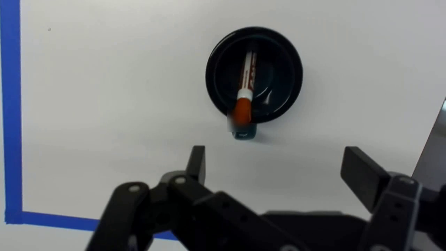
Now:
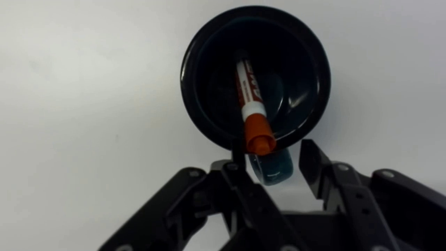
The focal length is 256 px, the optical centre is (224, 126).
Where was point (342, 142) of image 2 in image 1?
[301, 119]
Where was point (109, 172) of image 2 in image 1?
[135, 102]
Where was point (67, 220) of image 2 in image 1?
[100, 128]
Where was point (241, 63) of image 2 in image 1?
[250, 54]
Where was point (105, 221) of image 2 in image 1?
[127, 134]
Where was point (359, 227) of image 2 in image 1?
on the gripper
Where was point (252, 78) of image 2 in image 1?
[252, 71]
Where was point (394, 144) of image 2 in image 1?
[334, 129]
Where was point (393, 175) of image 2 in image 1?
on the gripper
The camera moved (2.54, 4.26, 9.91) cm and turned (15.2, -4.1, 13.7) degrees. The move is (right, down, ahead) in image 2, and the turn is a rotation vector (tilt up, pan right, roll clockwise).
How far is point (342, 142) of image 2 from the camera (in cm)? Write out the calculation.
In image 1: (301, 119)
Lens distortion: small
Without the rotation = (301, 119) rotated by (-15.2, 4.1, -13.7) degrees = (327, 167)
Shift in y = 167 - 142 = 25 px
Pixels from centre = 167 - 126 = 41 px
Depth = (focal length * move down - pixels from centre * move ahead) / shift = (256 * 4.26 - 41 * 9.91) / 25 = (1090.56 - 406.31) / 25 = 684.25 / 25 = 27.4 cm
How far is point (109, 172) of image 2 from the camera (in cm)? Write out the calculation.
In image 1: (135, 102)
Lens distortion: small
Without the rotation = (135, 102) rotated by (-15.2, 4.1, -13.7) degrees = (158, 189)
Shift in x = 158 - 109 = 49 px
Pixels from centre = 158 - 224 = -66 px
Depth = (focal length * move right - pixels from centre * move ahead) / shift = (256 * 2.54 - (-66) * 9.91) / 49 = (650.24 - (-654.06)) / 49 = 1304.3 / 49 = 26.6 cm
